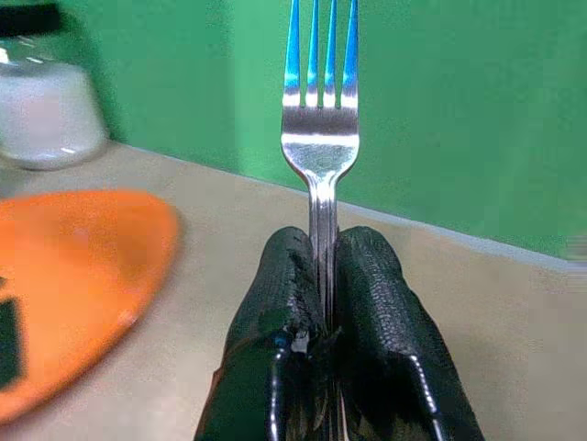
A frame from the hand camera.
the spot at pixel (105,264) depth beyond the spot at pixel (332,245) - 7.3in.
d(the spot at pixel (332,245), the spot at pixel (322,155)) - 1.2in.
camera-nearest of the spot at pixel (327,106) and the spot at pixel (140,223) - The spot at pixel (327,106).
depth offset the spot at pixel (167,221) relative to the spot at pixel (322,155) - 7.9in.
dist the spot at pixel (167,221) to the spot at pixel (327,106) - 9.0in.
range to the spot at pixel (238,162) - 15.9in.
